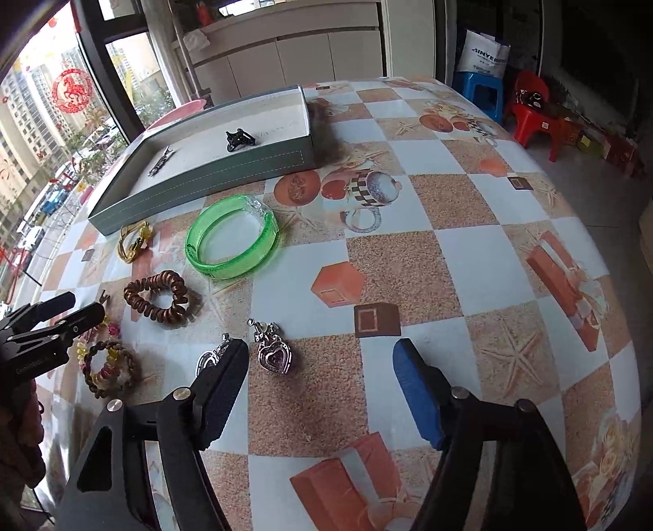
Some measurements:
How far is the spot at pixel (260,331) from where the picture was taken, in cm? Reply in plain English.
The camera sees the spot at pixel (260,331) at a depth of 13.9 centimeters.
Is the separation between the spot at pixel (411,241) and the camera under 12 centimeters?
no
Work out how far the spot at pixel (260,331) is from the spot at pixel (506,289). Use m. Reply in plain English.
The spot at pixel (260,331) and the spot at pixel (506,289) are 0.157 meters apart.
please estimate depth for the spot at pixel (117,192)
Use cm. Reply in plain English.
The depth of the spot at pixel (117,192) is 25.8 centimeters.
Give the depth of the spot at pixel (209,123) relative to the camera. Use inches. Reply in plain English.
Seen from the camera, the spot at pixel (209,123) lies at a depth of 12.7 inches.
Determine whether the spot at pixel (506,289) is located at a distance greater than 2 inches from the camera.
yes
